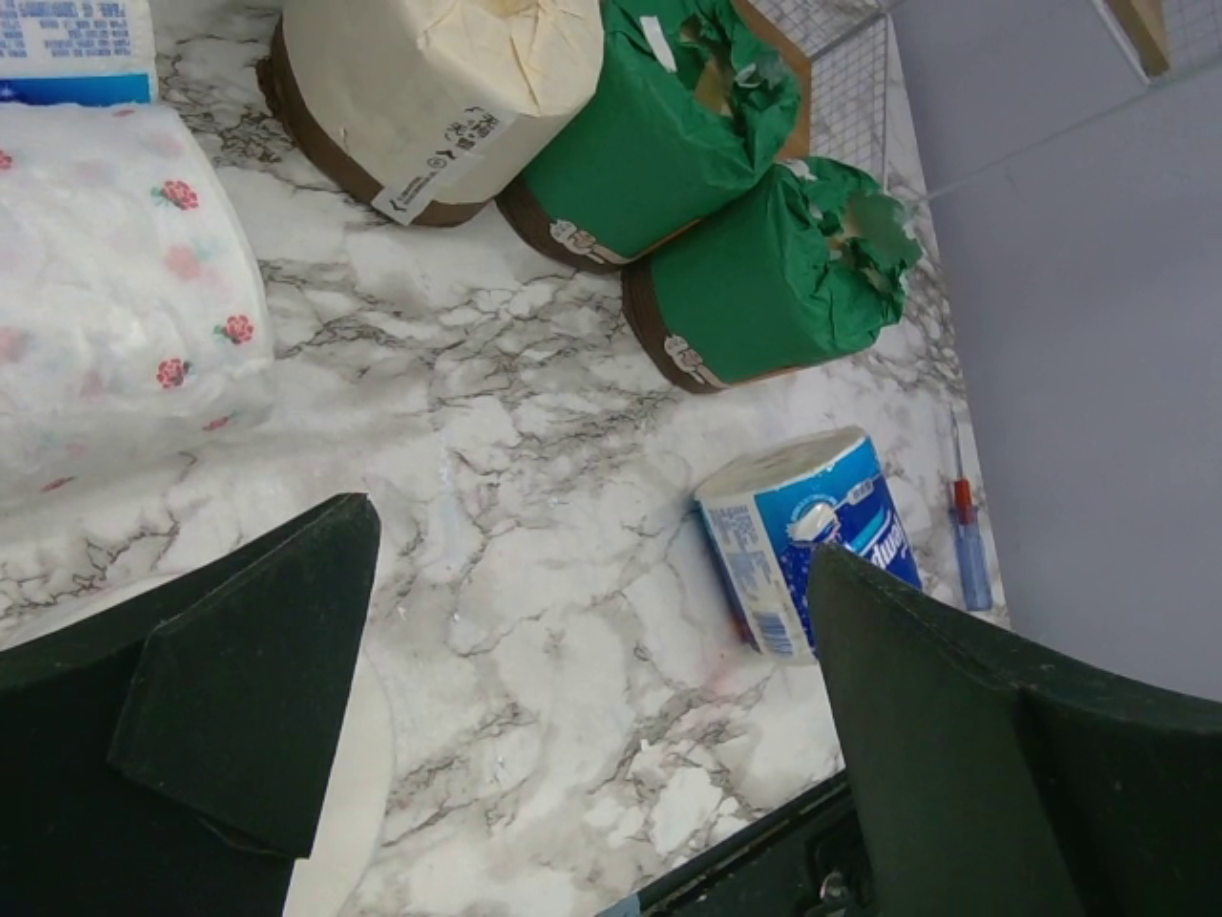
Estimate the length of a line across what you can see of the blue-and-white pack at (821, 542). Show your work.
Physical size ≈ 10.7 cm
Edge pixels: (723, 579), (897, 514)
Size in pixels = √((897 - 723)² + (579 - 514)²) = 186 px
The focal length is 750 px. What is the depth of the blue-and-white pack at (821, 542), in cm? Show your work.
Depth = focal length · physical size / size in pixels = 750 · 10.7 / 186 = 43.1 cm
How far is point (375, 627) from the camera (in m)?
0.335
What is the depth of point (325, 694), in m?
0.125
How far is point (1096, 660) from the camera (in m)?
0.705
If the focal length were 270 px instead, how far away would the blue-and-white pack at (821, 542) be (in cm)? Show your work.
Depth = focal length · physical size / size in pixels = 270 · 10.7 / 186 = 15.5 cm
